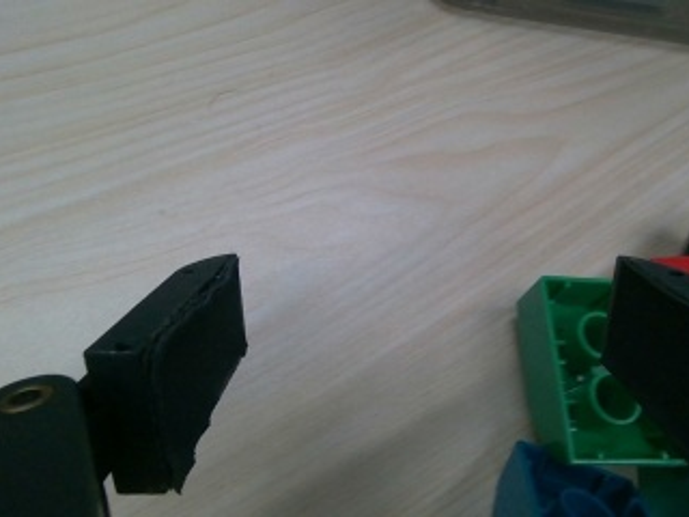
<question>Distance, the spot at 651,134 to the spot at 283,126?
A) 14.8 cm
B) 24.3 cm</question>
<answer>A</answer>
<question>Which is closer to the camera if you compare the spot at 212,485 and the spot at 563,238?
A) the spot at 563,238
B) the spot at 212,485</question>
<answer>B</answer>
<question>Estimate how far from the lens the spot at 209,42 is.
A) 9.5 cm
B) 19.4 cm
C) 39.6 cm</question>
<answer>B</answer>
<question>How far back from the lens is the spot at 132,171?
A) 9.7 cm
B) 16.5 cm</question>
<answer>B</answer>
